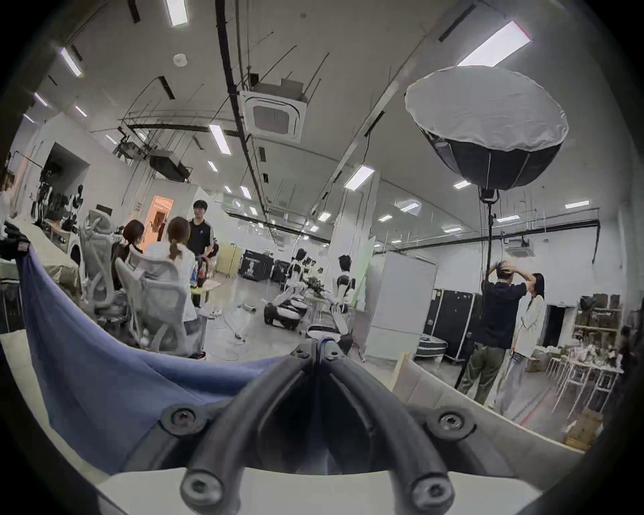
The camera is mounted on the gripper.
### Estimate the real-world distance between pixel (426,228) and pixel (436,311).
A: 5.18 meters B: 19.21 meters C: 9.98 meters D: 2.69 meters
A

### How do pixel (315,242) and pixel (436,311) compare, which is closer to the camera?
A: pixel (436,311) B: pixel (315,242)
A

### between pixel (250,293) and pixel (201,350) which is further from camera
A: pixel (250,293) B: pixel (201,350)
A

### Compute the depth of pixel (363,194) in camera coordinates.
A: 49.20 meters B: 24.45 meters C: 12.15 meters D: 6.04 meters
D

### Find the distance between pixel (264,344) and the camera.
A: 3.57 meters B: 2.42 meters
B

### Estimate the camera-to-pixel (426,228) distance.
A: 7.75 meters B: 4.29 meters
A

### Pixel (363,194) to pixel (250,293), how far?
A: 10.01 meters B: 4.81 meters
B

